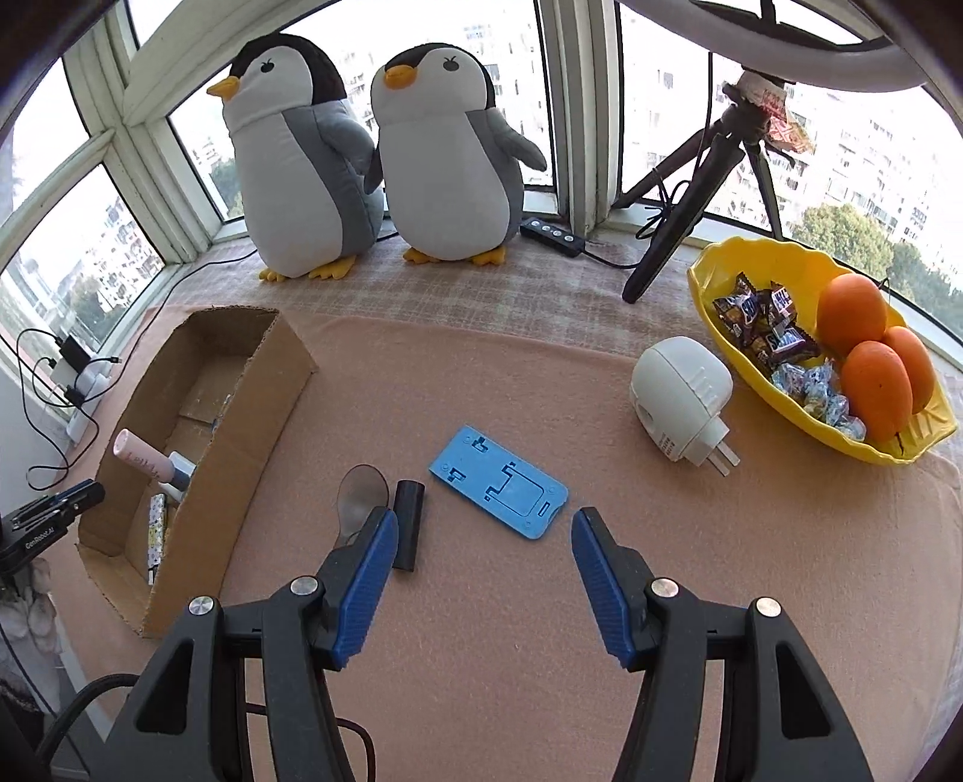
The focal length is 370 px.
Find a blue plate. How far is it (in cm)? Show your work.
Position in the image: (500, 482)
Edge pixels: (446, 445), (554, 518)
Apparent span = √((554 − 446)² + (518 − 445)²) = 130 px
Physical span ≈ 7.7 cm
Depth = focal length × physical span / apparent span = 370 × 7.7 / 130 = 21.9 cm
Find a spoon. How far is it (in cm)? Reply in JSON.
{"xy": [360, 497], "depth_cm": 21.4}
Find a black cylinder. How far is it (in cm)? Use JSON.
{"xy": [408, 524], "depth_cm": 19.7}
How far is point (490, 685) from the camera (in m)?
0.157
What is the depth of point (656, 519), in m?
0.189
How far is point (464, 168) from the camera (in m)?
0.246
